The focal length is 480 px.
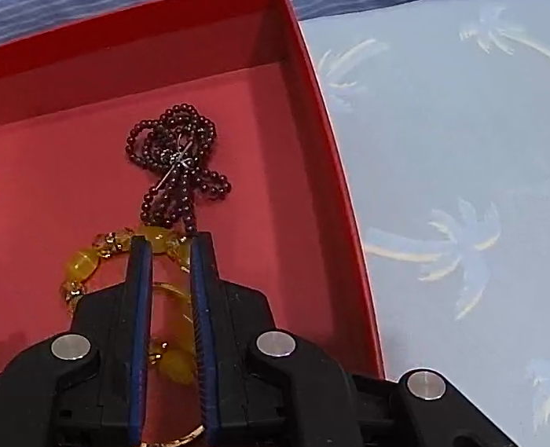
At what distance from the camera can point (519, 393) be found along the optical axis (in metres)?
0.14

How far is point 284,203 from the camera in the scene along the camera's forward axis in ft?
0.59

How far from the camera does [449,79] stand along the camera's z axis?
7.70 inches

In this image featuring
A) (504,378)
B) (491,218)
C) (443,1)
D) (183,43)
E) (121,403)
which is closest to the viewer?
(121,403)

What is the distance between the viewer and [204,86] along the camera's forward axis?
0.21 meters

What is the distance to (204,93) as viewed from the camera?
20.7 centimetres

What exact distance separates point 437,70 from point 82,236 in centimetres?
16.5

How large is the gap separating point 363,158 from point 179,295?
0.278ft

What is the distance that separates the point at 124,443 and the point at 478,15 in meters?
0.23

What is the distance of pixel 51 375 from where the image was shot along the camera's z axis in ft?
0.23

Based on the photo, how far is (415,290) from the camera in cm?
16.0

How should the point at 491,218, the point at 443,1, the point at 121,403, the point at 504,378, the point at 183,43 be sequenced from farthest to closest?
the point at 443,1
the point at 183,43
the point at 491,218
the point at 504,378
the point at 121,403

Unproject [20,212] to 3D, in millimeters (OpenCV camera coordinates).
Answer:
(-109, -2, 191)

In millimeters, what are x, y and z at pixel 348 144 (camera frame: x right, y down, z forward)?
(29, -30, 188)

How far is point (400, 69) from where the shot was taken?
0.660 feet

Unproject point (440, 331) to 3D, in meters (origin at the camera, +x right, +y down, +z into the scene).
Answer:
(0.055, 0.036, 0.152)

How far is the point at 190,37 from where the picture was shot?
192 mm

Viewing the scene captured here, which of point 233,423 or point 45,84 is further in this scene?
point 45,84

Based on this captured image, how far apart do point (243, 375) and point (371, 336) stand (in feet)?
0.13

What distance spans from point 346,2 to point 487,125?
10.8cm

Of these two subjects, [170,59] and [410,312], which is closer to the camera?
[410,312]

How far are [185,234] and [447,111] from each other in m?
0.12

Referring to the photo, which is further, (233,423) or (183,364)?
(183,364)
